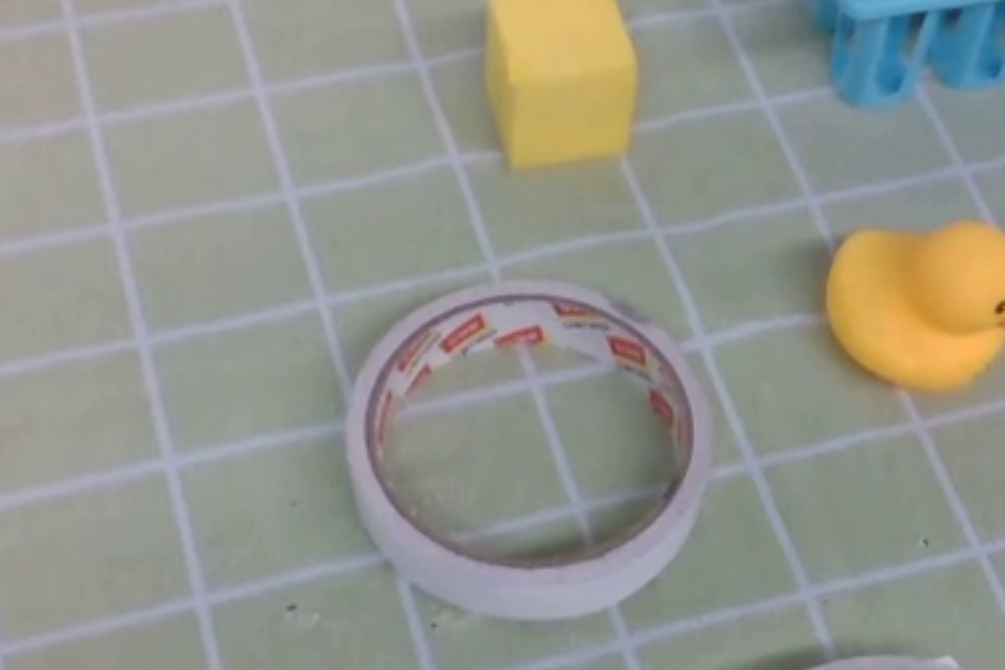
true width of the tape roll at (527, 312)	3.9 in
